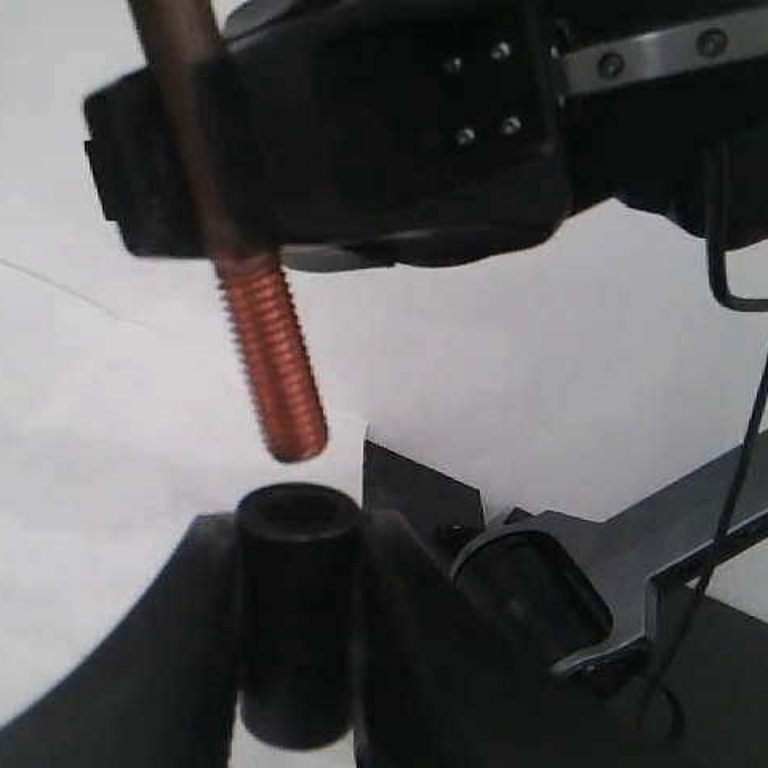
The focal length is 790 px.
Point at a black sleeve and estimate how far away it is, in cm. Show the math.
Position in the image: (296, 642)
Endpoints: (244, 616), (352, 616)
Apparent size = 352 - 244 = 108 px
Real size ≈ 1.4 cm
Distance = focal length * real size / apparent size = 790 * 1.4 / 108 = 10.2 cm
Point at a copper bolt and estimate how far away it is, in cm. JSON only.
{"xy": [261, 343], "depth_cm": 12.3}
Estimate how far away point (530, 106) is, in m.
0.140
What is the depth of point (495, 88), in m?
0.140
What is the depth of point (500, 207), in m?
0.147
